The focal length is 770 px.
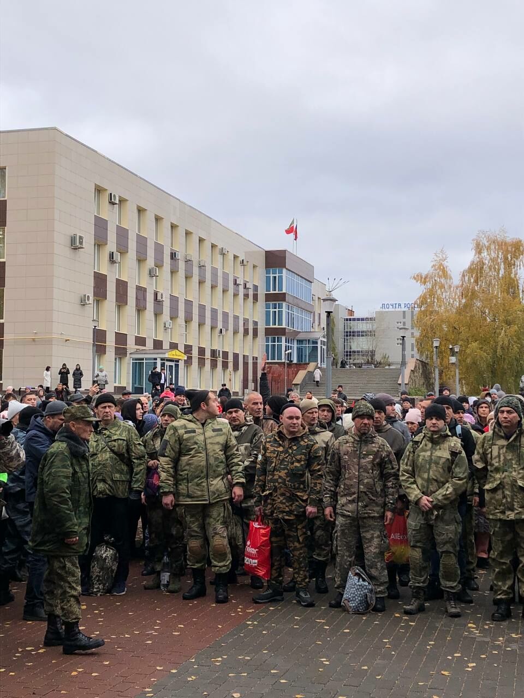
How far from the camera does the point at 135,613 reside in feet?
25.9

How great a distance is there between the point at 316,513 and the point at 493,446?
2020mm

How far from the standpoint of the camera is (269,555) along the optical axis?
8.36m

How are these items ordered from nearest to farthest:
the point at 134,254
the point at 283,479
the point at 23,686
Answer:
1. the point at 23,686
2. the point at 283,479
3. the point at 134,254

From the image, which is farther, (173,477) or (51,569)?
(173,477)

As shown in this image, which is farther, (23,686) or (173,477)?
(173,477)

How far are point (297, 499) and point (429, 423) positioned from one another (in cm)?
163

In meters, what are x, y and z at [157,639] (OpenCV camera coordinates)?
(-0.95, 2.64, 6.98)

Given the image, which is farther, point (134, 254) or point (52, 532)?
point (134, 254)

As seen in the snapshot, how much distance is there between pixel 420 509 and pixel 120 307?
129ft

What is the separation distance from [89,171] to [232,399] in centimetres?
3474

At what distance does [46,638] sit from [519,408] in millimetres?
5133

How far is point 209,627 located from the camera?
24.1 ft

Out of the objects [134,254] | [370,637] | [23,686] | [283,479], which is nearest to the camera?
[23,686]

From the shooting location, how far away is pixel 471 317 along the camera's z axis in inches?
1855

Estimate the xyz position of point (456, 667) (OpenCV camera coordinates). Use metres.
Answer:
(1.55, 2.55, 6.18)

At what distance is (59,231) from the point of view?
3894 cm

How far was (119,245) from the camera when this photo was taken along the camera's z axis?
45188 millimetres

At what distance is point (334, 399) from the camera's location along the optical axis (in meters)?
14.8

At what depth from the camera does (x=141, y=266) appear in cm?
4859

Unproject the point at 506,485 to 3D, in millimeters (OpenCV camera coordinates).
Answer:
(2477, 1381, 7820)

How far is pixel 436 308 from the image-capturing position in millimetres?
49219

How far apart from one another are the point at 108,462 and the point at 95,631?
6.54 feet
